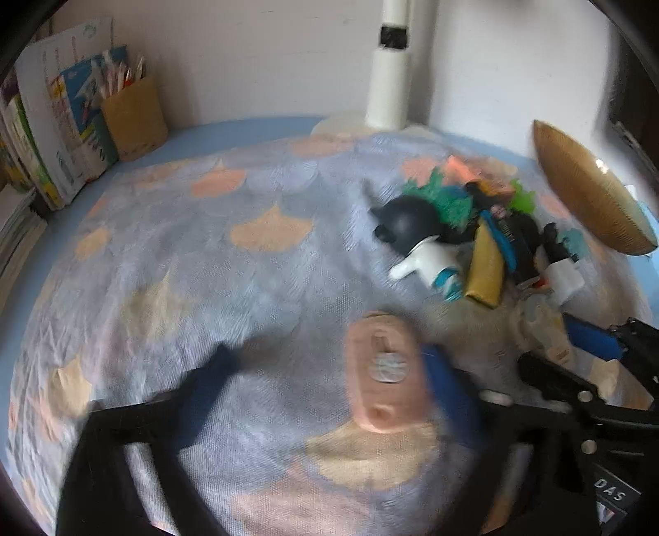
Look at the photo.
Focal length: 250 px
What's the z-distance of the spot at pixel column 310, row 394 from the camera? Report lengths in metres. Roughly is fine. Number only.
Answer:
0.11
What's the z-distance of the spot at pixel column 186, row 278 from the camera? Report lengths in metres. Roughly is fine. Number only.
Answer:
0.14
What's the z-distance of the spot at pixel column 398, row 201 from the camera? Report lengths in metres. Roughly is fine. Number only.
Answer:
0.14
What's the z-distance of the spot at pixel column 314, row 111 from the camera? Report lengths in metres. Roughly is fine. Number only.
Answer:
0.33
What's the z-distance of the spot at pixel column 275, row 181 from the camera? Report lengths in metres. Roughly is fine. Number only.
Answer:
0.20
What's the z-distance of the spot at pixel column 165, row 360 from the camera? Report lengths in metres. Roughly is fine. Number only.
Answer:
0.11
